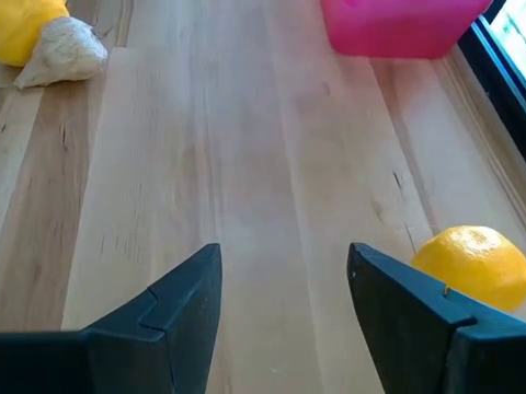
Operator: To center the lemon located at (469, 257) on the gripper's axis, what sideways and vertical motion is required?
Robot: right by 9.3 cm, down by 3.3 cm
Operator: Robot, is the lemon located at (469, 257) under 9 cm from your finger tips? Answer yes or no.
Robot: no
